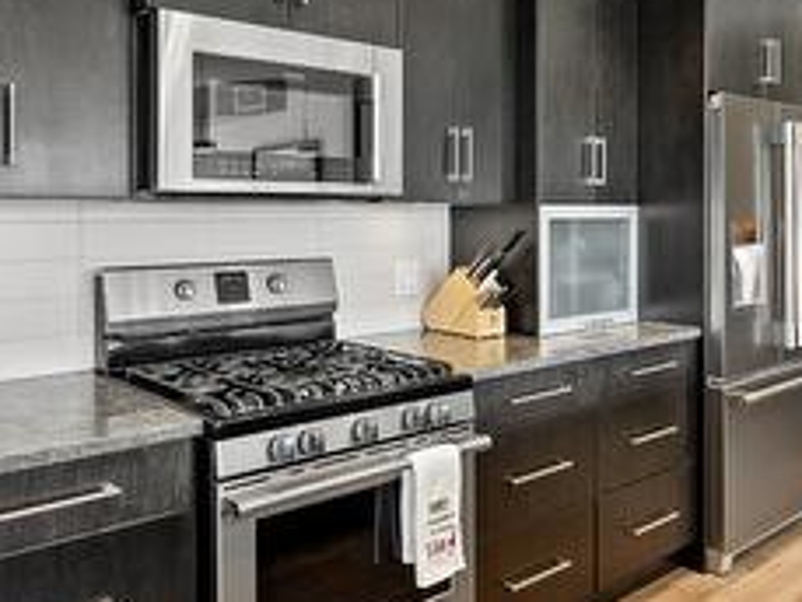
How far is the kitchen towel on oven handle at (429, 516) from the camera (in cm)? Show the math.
Endpoints: (430, 446), (436, 585)
Actual size: about 35.5 cm
Apparent size = sqrt((436 - 430)^2 + (585 - 446)^2) = 139 px
Focal length: about 820 px
Distance = focal length * actual size / apparent size = 820 * 35.5 / 139 = 209.4 cm
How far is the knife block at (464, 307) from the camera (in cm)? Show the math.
Endpoints: (422, 310), (506, 310)
Actual size: about 30.0 cm
Apparent size = 506 - 422 = 84 px
Distance = focal length * actual size / apparent size = 820 * 30.0 / 84 = 292.9 cm
